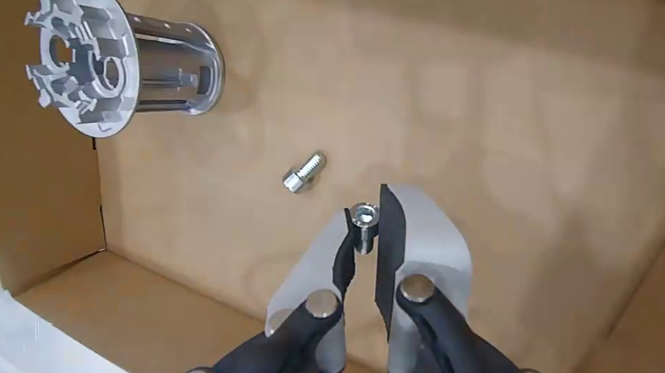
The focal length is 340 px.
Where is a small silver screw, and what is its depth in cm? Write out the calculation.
Pixel: (296, 180)
Endpoints: (286, 187), (326, 159)
Span in pixels = sqrt((326 - 286)**2 + (187 - 159)**2) = 49 px
Real span ~ 2.3 cm
Depth = focal length * real span / span in pixels = 340 * 2.3 / 49 = 16.0 cm
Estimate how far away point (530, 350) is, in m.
0.163
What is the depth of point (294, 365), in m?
0.074
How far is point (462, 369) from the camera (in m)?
0.069
